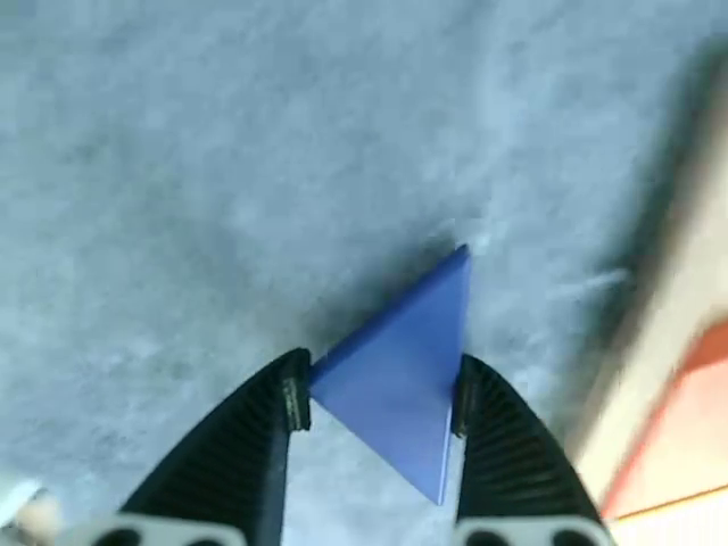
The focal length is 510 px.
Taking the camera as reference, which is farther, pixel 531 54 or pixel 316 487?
pixel 316 487

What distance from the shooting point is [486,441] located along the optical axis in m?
0.094

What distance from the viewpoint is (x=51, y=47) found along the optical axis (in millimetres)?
96

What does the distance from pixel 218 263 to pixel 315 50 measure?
50 mm

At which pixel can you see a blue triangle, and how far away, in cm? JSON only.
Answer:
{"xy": [404, 364], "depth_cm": 10.8}

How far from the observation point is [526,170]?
9.7 cm

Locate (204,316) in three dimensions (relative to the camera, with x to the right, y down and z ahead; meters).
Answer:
(-0.041, 0.010, 0.122)

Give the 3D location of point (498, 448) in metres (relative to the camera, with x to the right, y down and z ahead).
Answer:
(0.022, 0.031, 0.092)

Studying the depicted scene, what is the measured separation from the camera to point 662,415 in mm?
112

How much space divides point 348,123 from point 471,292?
4.4 centimetres

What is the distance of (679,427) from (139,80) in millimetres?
133

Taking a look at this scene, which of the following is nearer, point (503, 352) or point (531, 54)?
point (531, 54)

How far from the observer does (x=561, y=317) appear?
0.112m

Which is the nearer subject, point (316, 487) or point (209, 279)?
point (209, 279)

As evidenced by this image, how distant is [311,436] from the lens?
0.137m

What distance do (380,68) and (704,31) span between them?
0.175 ft

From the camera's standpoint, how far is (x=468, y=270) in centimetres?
10.2

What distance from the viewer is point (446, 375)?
0.358 feet
